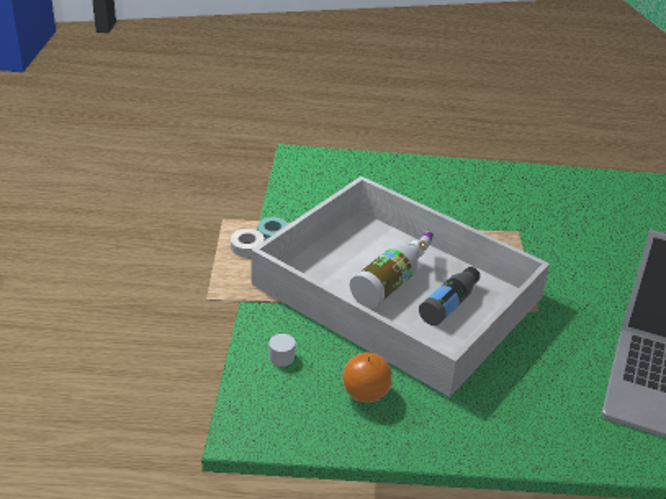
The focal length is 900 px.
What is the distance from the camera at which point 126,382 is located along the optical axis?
236.9cm

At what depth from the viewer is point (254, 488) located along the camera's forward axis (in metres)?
2.12

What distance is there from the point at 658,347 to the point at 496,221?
0.41 m

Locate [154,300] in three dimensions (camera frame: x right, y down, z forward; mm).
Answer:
(-506, 143, 2621)

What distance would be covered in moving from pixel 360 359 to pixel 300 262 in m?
0.32

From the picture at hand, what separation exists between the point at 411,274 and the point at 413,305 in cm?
5.6

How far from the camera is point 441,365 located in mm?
1333

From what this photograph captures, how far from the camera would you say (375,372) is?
1.31 meters

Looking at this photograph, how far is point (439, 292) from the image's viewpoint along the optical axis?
147.3 cm

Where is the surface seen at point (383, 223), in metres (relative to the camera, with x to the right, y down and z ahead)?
(0.096, -0.049, 1.693)

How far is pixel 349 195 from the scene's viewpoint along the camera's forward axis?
1.66 meters

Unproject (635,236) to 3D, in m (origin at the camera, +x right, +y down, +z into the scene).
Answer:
(0.585, -0.024, 1.701)

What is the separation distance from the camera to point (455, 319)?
4.875 ft

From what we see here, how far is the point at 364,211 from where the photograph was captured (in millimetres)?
1715

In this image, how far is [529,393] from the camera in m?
1.37
